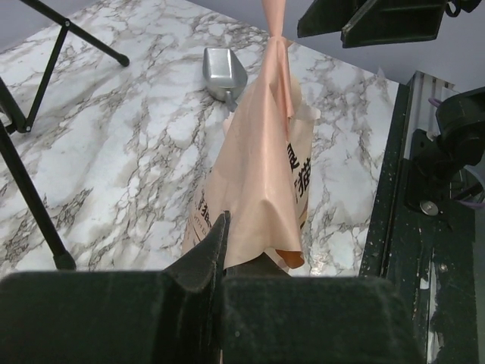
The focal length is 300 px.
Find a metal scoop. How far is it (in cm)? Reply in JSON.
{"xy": [224, 73], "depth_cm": 53.6}
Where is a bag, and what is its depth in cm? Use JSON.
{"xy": [258, 178], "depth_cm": 9.4}
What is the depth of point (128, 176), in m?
0.427
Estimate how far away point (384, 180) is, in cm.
50.1
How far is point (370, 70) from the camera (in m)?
0.736
